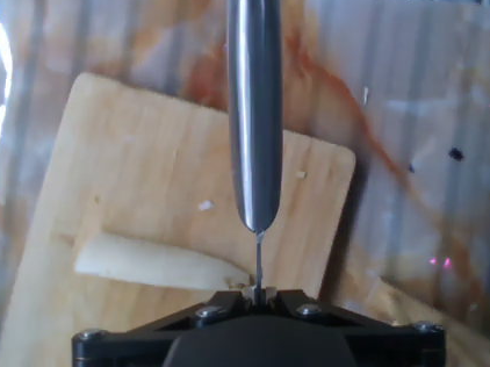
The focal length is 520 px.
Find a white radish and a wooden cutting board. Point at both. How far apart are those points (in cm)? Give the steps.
White radish: pixel (122, 258), depth ≈ 40.7 cm
Wooden cutting board: pixel (141, 156), depth ≈ 41.9 cm
Difference in the image plane ≈ 8.0 cm
Depth difference = 41.9 − 40.7 = 1.2 cm
Distance = √(difference in the image plane² + depth difference²) = √(8.0² + 1.2²) = 8.1 cm
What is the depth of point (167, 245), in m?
0.416
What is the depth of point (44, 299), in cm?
41.8
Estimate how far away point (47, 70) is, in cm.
44.1
